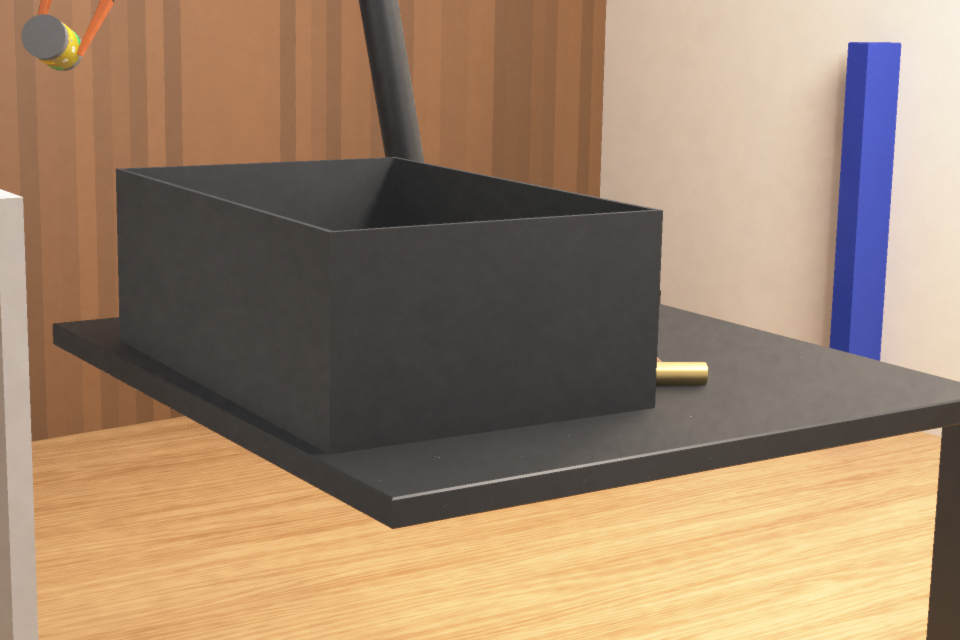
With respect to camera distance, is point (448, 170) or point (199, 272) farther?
point (448, 170)

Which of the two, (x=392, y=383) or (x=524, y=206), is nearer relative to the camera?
(x=392, y=383)

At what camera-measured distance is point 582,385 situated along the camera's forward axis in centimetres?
178.7

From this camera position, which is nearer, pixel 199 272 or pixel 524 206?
pixel 199 272

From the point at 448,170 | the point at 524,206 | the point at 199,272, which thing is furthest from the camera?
the point at 448,170

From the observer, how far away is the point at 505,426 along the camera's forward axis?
5.721ft

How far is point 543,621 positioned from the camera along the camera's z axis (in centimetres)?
326.7

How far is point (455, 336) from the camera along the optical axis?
66.60 inches

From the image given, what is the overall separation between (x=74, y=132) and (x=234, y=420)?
2.81 metres

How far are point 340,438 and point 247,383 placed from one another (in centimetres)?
19.8

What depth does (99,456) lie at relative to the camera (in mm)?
4337

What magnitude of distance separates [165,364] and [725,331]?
0.76m

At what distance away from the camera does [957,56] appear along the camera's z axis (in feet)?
14.81

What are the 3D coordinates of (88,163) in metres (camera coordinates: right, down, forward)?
(-1.039, -0.415, 4.437)

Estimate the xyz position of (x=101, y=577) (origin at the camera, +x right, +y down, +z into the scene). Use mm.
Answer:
(-784, 533, 3460)

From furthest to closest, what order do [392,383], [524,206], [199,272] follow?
[524,206] → [199,272] → [392,383]

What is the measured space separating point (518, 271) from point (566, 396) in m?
0.15

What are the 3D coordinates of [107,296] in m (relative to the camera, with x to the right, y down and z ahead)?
(-1.011, -0.064, 4.536)

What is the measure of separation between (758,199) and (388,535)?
191.8 centimetres

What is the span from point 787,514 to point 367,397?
8.180ft

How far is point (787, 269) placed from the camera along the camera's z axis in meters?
5.05

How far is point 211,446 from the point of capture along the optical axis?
4450mm

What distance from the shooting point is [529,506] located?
398.9 centimetres
